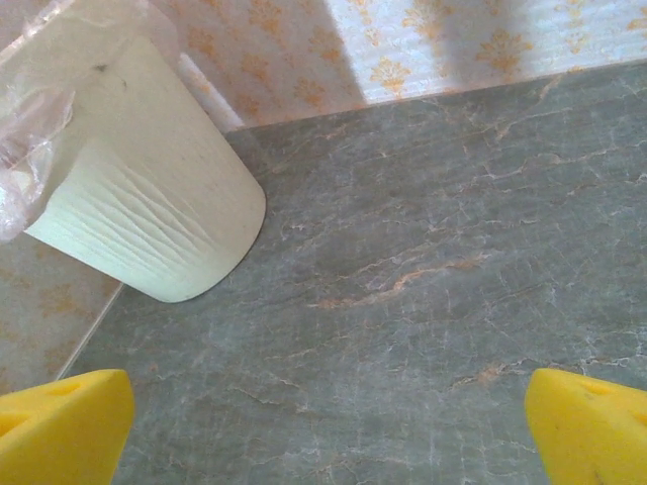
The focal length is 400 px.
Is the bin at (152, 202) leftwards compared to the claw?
Yes.
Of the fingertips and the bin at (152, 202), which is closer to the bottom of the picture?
The fingertips.
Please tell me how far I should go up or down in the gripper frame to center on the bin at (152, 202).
68 mm down.
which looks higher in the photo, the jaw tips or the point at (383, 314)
The point at (383, 314).
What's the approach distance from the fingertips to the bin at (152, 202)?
303 mm.
